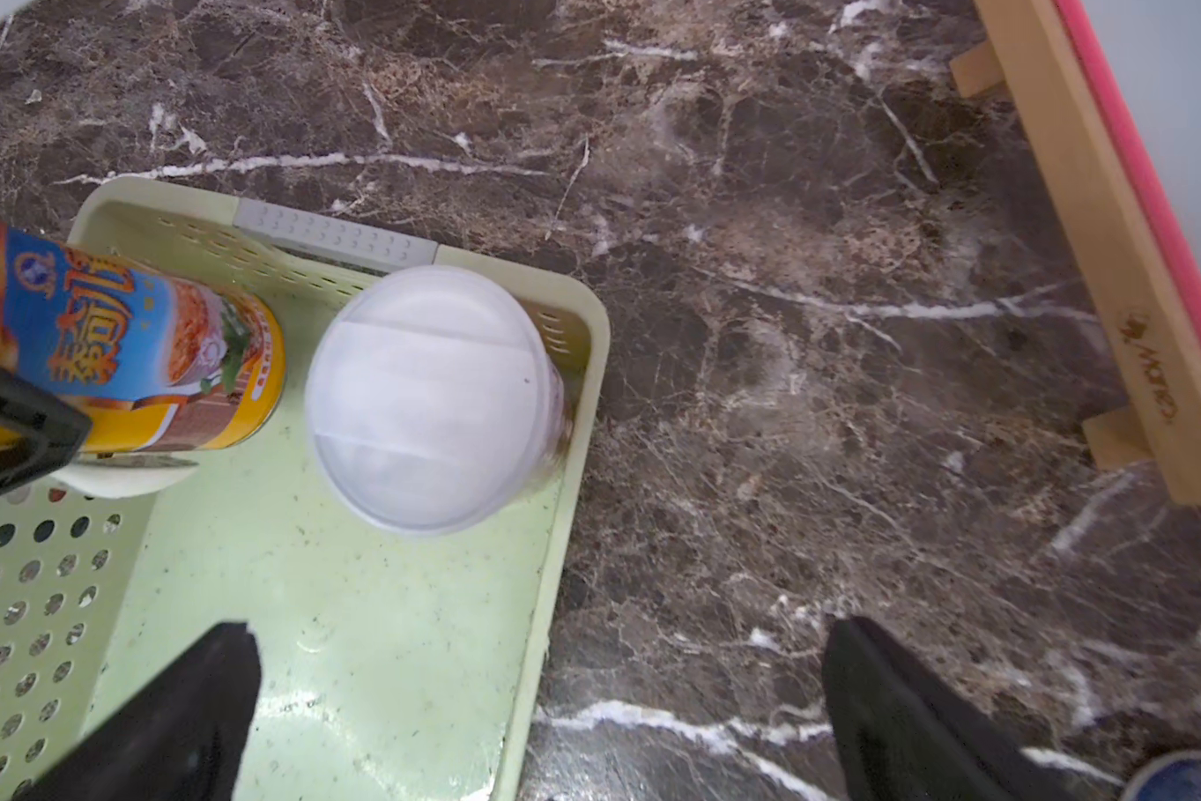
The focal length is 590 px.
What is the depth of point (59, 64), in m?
0.350
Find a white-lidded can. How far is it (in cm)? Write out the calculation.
Pixel: (436, 404)
Edges: (362, 292), (497, 510)
Span in the image = sqrt((497 - 362)**2 + (510 - 292)**2) = 256 px
Real span ~ 6.5 cm
Distance from the camera = focal length * real span / span in the image = 590 * 6.5 / 256 = 15.0 cm
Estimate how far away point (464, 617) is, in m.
0.257
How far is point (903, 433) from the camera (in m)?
0.250
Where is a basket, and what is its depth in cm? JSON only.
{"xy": [401, 628], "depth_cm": 25.9}
